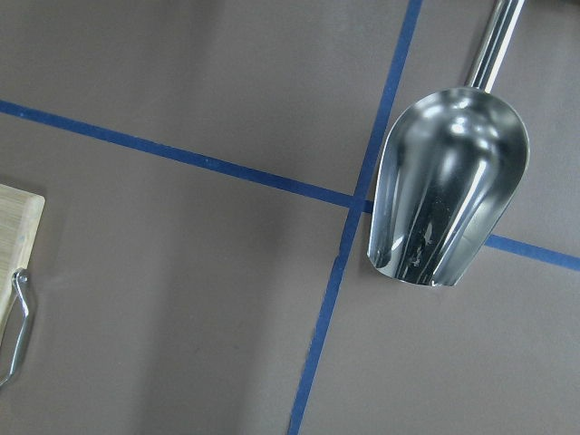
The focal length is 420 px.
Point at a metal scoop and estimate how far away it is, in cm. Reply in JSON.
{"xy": [454, 162], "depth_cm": 30.1}
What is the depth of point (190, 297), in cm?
34.3
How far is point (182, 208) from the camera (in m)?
0.34
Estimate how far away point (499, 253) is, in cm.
32.8
